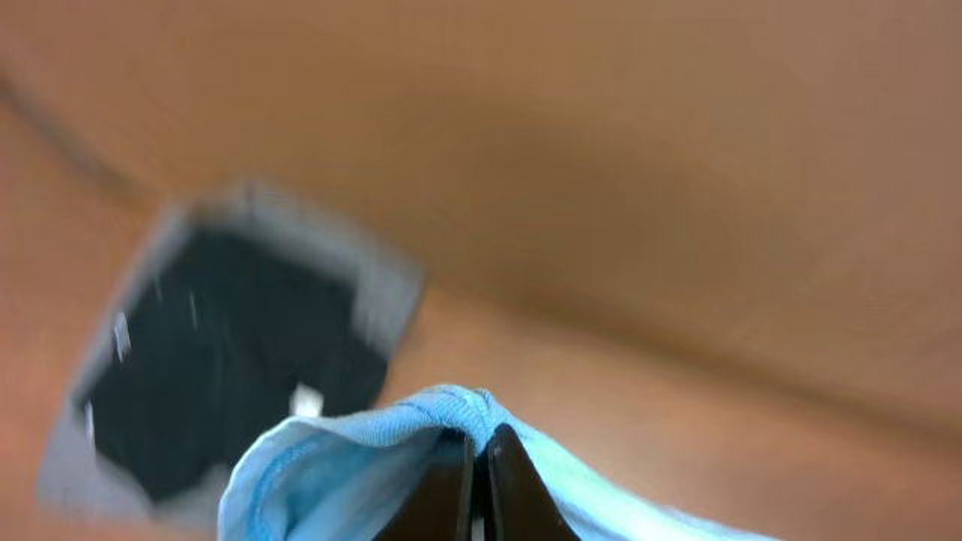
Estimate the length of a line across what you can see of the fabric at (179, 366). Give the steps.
Actual size: about 23.5 cm
Edges: (85, 410), (349, 288)
Size in the image = sqrt((349 - 85)^2 + (410 - 288)^2) = 291 px
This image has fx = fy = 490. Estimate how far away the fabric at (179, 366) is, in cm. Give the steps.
Depth = focal length * actual size / size in the image = 490 * 23.5 / 291 = 39.6 cm
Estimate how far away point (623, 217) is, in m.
0.389
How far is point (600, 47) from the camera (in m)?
0.273
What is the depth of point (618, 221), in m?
0.396
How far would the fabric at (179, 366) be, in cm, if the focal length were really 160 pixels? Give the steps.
Depth = focal length * actual size / size in the image = 160 * 23.5 / 291 = 12.9 cm
